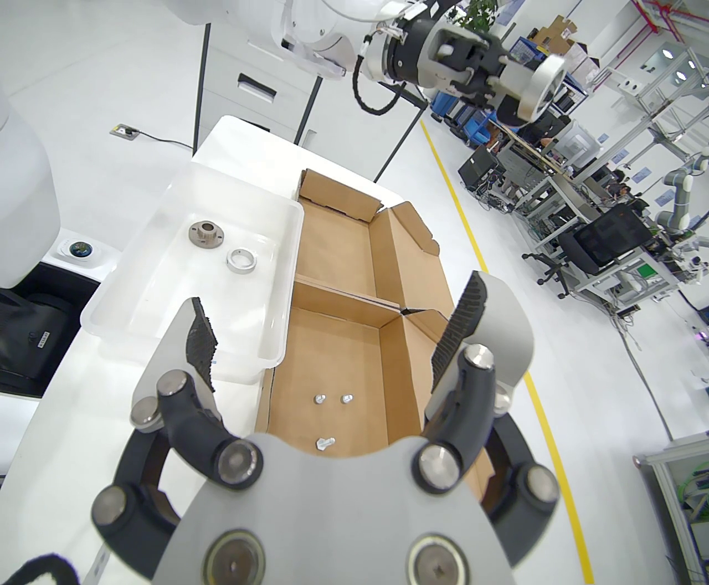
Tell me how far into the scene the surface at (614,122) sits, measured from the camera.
4.50 meters
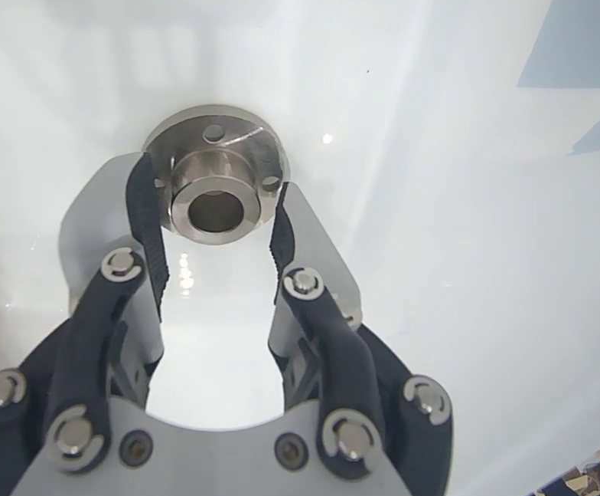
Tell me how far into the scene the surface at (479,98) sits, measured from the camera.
0.14 meters
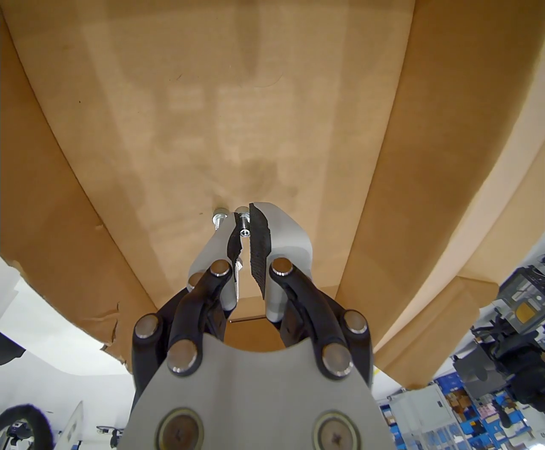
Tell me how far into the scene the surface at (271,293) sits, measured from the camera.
0.09 meters
